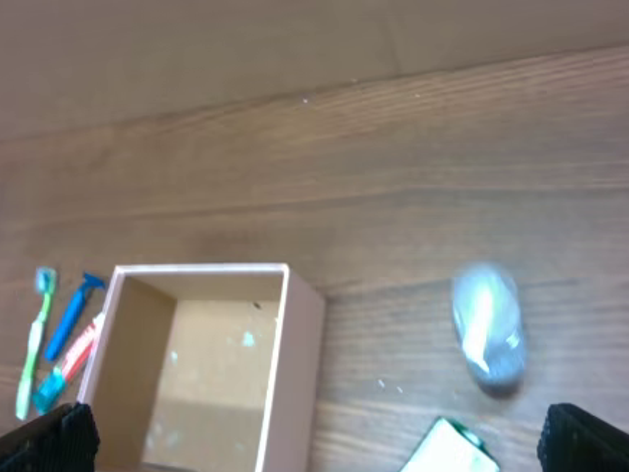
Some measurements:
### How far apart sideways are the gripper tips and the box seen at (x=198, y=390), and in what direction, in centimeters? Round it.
Around 12 centimeters to the left.

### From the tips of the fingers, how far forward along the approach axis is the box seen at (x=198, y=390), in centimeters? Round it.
32 centimeters along the approach axis.

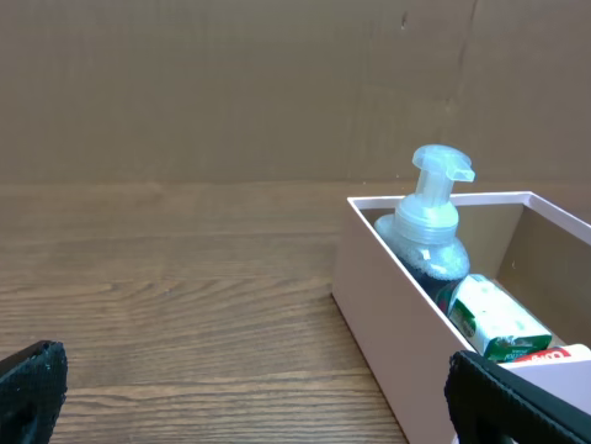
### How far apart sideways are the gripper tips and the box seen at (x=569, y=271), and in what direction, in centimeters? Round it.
Around 27 centimeters to the right.

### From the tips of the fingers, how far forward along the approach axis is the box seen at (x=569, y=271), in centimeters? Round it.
21 centimeters along the approach axis.

